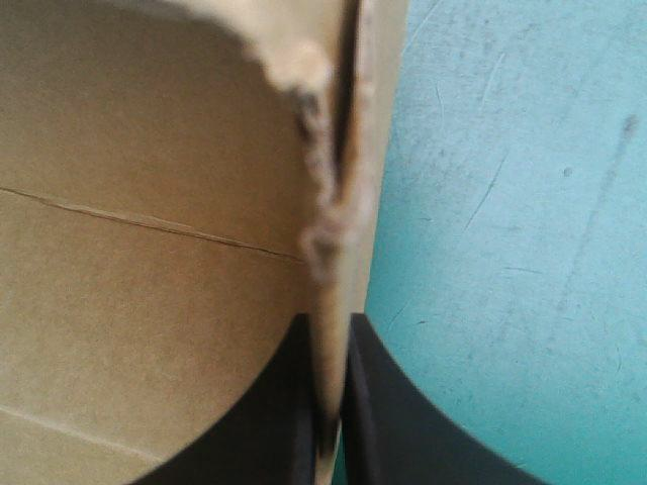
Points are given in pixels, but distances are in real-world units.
- How far is pixel (640,389) from pixel (378,426)? Roughly is fine.
- 25 centimetres
- Distance from camera to pixel (307,448): does it exceed 10 centimetres? Return a boolean.
- False
- i need the depth for pixel (575,74)
Roughly is fine.
- 25 centimetres
- Tell me if pixel (491,425) is nearer to the camera than 17 centimetres. Return a boolean.
- False
- I need to know which is nearer the camera, pixel (306,405) or pixel (640,389).
- Pixel (306,405)
- What's the depth of pixel (378,426) in this frame? Roughly is fine.
- 7 centimetres
